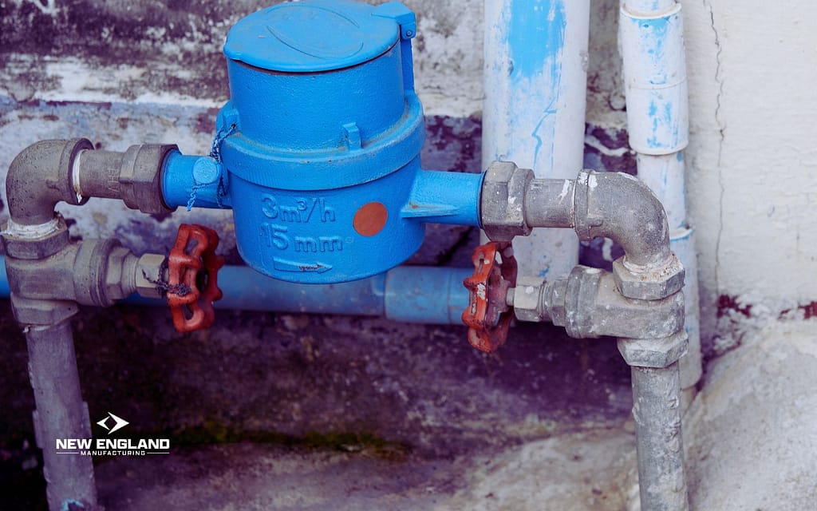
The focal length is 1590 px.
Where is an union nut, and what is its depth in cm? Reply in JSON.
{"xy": [504, 201], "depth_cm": 69.8}
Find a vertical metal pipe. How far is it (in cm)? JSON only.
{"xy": [60, 414], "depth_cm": 78.4}
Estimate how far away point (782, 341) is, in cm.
80.6
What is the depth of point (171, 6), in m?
0.82
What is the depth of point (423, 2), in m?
0.80
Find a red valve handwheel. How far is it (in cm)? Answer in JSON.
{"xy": [490, 295], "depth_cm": 72.8}
